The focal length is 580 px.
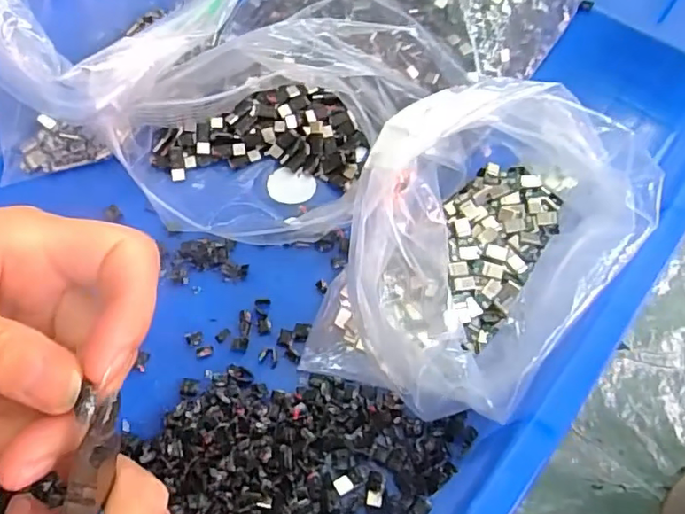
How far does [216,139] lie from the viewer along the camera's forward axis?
358 millimetres

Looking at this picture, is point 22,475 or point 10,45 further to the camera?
point 10,45

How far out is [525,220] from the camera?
330 mm

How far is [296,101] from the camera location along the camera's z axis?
0.365 m

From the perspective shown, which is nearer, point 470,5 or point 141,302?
point 141,302

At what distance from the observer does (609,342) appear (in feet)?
0.800

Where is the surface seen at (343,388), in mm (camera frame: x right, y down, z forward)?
(0, 68, 296)

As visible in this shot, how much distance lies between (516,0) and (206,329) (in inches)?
11.72

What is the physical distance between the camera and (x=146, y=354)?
30.0cm

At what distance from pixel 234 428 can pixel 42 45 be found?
201 mm

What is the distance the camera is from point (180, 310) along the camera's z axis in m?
0.315

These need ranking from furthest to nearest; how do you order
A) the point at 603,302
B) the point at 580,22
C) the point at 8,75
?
the point at 580,22
the point at 8,75
the point at 603,302

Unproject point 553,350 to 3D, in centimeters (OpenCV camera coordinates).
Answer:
(8.7, 3.9, 24.3)

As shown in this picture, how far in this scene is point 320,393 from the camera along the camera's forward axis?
28.9 centimetres

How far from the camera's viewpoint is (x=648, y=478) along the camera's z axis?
0.288 meters

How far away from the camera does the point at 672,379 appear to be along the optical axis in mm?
308

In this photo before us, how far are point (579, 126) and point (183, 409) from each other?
235mm

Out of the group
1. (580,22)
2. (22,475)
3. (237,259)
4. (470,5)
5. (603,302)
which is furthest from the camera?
(580,22)

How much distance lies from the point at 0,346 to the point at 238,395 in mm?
147

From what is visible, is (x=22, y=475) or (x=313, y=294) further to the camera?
(x=313, y=294)

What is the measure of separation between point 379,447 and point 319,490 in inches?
1.41

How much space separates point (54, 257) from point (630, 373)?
0.910ft

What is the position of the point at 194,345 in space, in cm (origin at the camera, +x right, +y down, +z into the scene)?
(-7.9, 4.7, 30.3)
